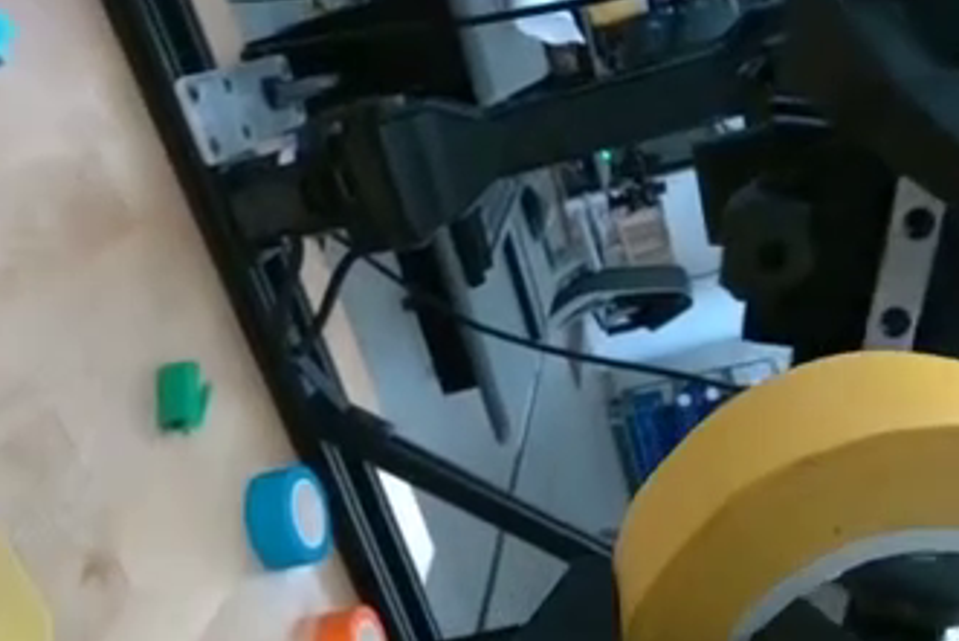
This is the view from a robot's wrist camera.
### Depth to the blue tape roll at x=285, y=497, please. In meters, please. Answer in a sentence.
In camera coordinates, the blue tape roll at x=285, y=497 has a depth of 0.55 meters.

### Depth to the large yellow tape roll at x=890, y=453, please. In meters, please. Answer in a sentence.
In camera coordinates, the large yellow tape roll at x=890, y=453 has a depth of 0.08 meters.

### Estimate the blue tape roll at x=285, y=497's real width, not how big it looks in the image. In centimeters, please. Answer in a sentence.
Side to side, the width of the blue tape roll at x=285, y=497 is about 5 centimeters.

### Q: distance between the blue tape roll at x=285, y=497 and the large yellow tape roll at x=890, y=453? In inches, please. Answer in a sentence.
The estimated distance from the large yellow tape roll at x=890, y=453 to the blue tape roll at x=285, y=497 is 20 inches.

